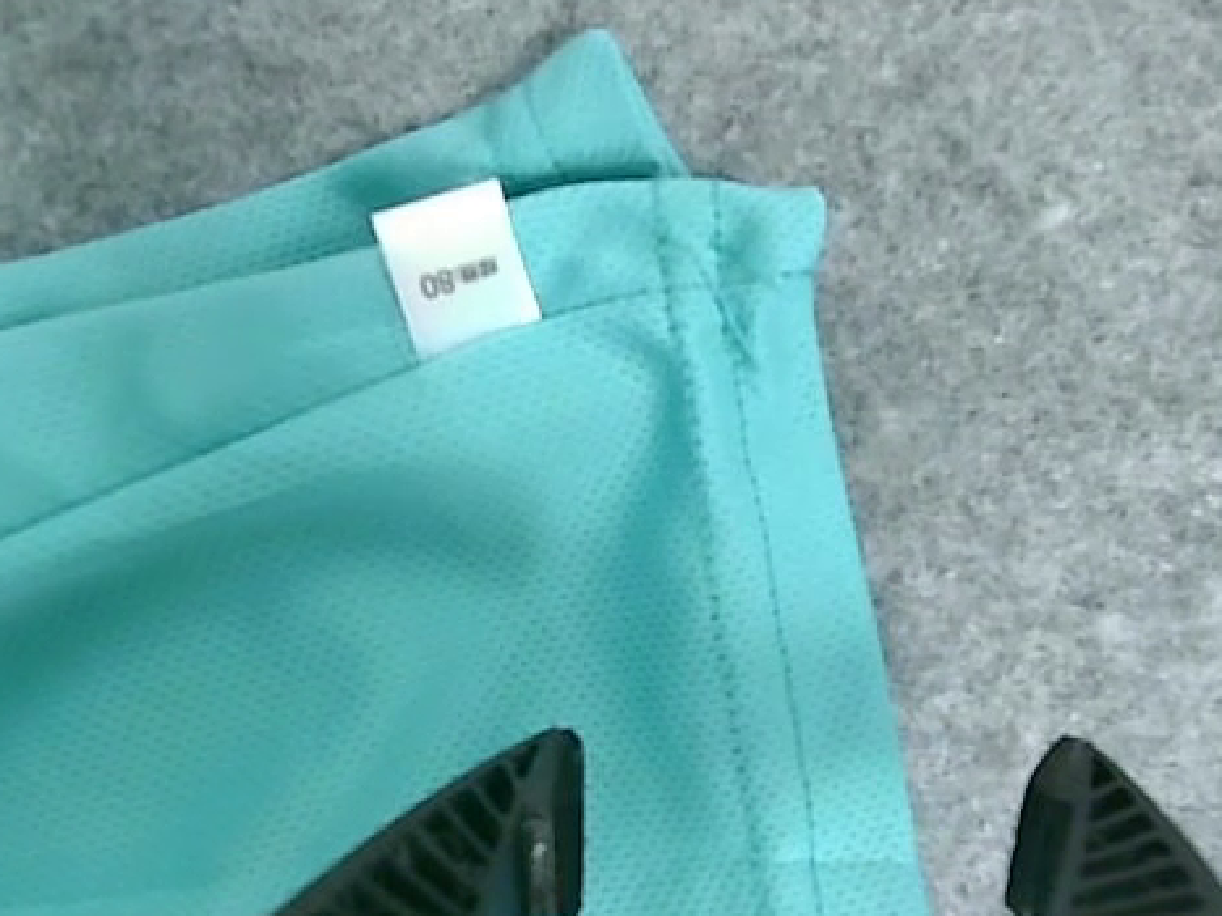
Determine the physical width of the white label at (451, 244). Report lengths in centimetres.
About 1.7 cm.
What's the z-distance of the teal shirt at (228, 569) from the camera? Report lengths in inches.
Estimated at 6.1 in.
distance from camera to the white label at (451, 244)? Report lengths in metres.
Maybe 0.155 m.
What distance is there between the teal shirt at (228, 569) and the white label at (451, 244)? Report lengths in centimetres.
Straight line: 5.2 cm.
